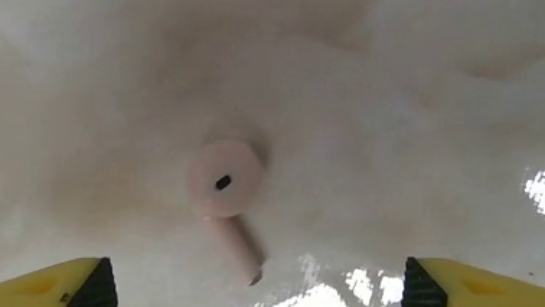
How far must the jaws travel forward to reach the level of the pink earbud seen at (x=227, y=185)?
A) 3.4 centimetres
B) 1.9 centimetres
A

